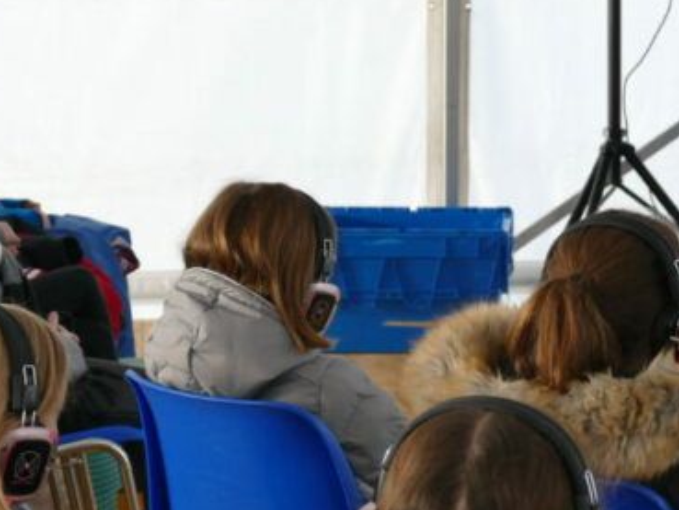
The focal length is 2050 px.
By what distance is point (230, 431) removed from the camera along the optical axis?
123 inches

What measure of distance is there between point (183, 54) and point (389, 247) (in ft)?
4.26

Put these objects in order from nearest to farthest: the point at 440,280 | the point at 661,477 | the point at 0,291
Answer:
the point at 661,477
the point at 0,291
the point at 440,280

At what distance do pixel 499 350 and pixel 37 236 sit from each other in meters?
2.75

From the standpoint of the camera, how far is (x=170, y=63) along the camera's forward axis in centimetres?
740

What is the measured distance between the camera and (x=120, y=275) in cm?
552

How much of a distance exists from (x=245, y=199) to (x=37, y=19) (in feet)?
13.4

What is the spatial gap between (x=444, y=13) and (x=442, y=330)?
4598 millimetres

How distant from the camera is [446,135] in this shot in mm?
7433

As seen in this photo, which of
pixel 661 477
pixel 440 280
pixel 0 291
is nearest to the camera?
pixel 661 477

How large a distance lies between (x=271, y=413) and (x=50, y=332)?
69 centimetres

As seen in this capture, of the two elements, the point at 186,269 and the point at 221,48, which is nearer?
the point at 186,269

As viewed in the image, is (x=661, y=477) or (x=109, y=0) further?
(x=109, y=0)

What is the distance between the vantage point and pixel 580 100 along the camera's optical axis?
7.49m

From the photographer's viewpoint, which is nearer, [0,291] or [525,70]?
[0,291]

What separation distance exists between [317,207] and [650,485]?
0.96m

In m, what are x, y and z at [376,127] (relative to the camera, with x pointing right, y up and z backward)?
(0.13, 0.46, -7.49)

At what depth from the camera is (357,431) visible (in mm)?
3363

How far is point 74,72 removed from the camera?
24.2 ft

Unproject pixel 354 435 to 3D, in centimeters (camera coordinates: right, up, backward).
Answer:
(2, -30, -336)

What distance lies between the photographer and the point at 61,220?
5805mm

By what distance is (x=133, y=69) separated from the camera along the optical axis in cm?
739

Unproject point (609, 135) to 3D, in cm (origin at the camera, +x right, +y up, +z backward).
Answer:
(86, 38, -649)
